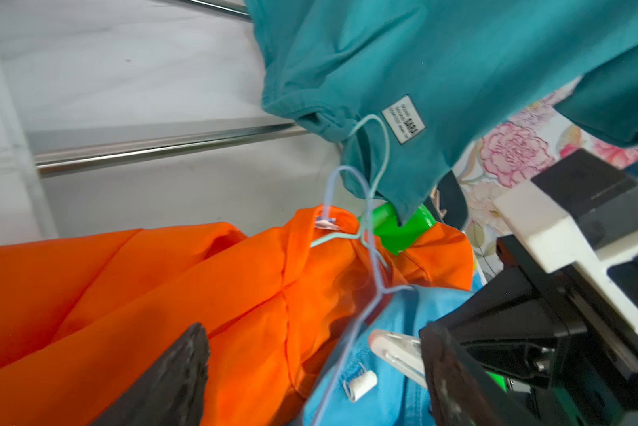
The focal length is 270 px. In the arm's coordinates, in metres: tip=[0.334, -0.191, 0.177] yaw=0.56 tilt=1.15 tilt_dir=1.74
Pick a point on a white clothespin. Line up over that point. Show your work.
White clothespin: pixel (398, 348)
Going straight down, the gripper lands at: (252, 343)
Gap right in the picture ~ 0.092 m
Gap up in the picture ~ -0.001 m
Picture right, in the arm's axes = (cos(yaw), sin(yaw)) = (cos(0.56), sin(0.56)) = (0.847, 0.531)
Picture up, in the arm's axes = (-sin(yaw), cos(yaw)) = (-0.531, 0.847)
Move = gap right * picture right + gap up * picture up = 0.092 * (0.847, 0.531) + (-0.001) * (-0.531, 0.847) = (0.078, 0.048) m
New position = tip + move = (0.334, -0.191) + (0.078, 0.048) = (0.412, -0.143) m
Length of the move = sqrt(0.078**2 + 0.048**2) = 0.092 m
Lined up to begin with (within 0.02 m)? 0.092 >= 0.02, so no
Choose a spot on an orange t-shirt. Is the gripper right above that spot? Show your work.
Orange t-shirt: pixel (56, 318)
Going straight down, the gripper lands at: (252, 343)
Gap right in the picture ~ -0.072 m
Gap up in the picture ~ 0.009 m
Picture right, in the arm's axes = (cos(yaw), sin(yaw)) = (cos(0.56), sin(0.56)) = (0.847, 0.531)
Picture up, in the arm's axes = (-sin(yaw), cos(yaw)) = (-0.531, 0.847)
Move = gap right * picture right + gap up * picture up = -0.072 * (0.847, 0.531) + 0.009 * (-0.531, 0.847) = (-0.066, -0.031) m
New position = tip + move = (0.334, -0.191) + (-0.066, -0.031) = (0.268, -0.222) m
Length of the move = sqrt((-0.066)**2 + (-0.031)**2) = 0.073 m
Lined up (within 0.02 m)? 0.073 >= 0.02, so no
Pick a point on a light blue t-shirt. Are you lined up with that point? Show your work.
Light blue t-shirt: pixel (468, 30)
Going straight down, the gripper lands at: (252, 343)
Gap right in the picture ~ 0.152 m
Gap up in the picture ~ 0.258 m
Picture right, in the arm's axes = (cos(yaw), sin(yaw)) = (cos(0.56), sin(0.56)) = (0.847, 0.531)
Picture up, in the arm's axes = (-sin(yaw), cos(yaw)) = (-0.531, 0.847)
Move = gap right * picture right + gap up * picture up = 0.152 * (0.847, 0.531) + 0.258 * (-0.531, 0.847) = (-0.008, 0.299) m
New position = tip + move = (0.334, -0.191) + (-0.008, 0.299) = (0.326, 0.108) m
Length of the move = sqrt((-0.008)**2 + 0.299**2) = 0.299 m
Lined up (within 0.02 m)? 0.299 >= 0.02, so no
